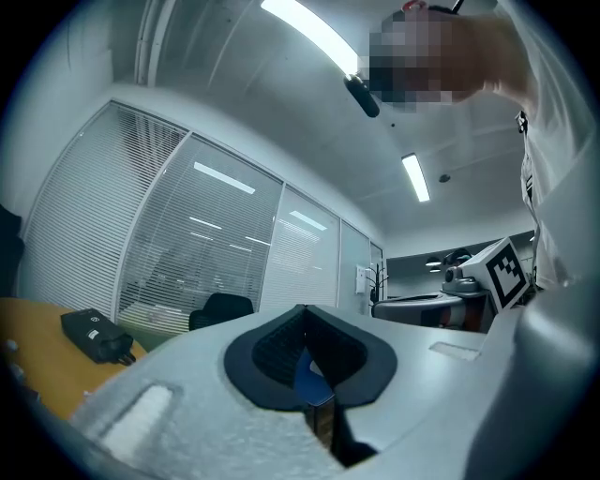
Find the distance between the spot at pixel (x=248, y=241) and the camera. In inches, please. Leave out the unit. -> 47.0
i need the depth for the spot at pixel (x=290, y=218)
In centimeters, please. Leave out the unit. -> 152.9
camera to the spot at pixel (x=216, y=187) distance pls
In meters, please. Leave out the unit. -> 1.071
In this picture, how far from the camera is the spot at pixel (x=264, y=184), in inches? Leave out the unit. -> 55.3
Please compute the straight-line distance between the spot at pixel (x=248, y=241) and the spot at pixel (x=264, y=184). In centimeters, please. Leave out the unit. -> 63.6
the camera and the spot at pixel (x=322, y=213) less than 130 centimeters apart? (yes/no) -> No.
